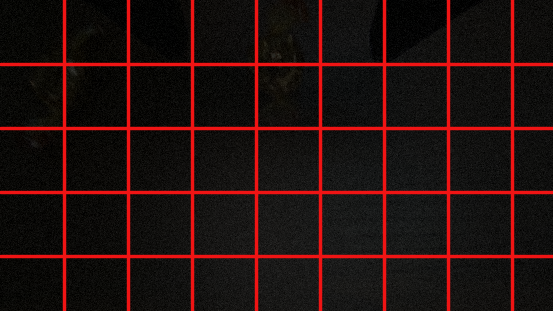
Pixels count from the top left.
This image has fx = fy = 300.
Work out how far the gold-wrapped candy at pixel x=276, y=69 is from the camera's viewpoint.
~4.3 in
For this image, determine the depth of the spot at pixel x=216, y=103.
~4.9 in
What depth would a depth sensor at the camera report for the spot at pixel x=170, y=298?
~4.2 in
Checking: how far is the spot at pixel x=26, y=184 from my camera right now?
~4.6 in
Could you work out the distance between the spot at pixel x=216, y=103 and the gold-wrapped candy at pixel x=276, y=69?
~1.2 in
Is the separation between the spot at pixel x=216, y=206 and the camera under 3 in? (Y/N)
N
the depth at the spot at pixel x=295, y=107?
~4.4 in
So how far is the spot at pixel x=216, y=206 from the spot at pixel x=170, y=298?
~1.4 in
